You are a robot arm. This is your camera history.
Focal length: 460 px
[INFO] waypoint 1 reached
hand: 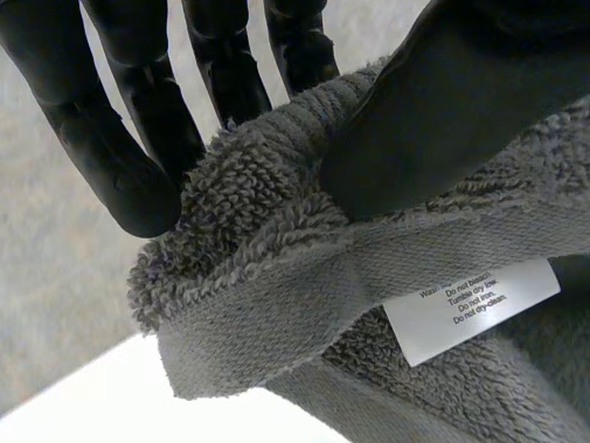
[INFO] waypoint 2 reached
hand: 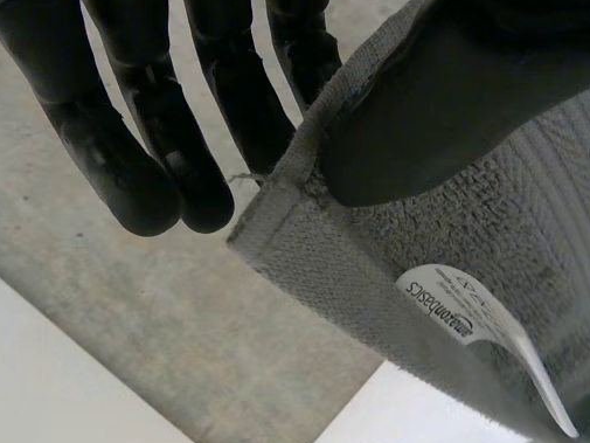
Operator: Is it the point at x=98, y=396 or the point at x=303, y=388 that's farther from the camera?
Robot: point at x=303, y=388
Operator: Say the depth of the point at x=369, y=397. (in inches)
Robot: 25.3
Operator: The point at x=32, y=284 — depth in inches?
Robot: 25.5
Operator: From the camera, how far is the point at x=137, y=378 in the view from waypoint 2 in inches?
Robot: 26.1
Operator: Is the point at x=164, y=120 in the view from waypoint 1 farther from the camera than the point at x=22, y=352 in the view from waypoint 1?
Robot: no
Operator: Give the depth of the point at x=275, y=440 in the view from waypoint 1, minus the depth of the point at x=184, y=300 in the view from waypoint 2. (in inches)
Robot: -13.1
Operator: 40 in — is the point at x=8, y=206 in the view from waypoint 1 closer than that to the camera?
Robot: yes
